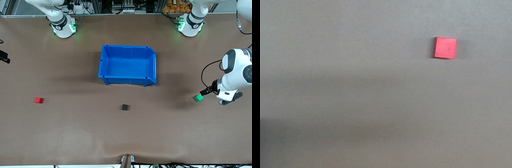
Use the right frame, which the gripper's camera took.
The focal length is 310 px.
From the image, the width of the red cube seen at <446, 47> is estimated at 4.0 cm.
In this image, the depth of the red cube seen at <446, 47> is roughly 54.7 cm.
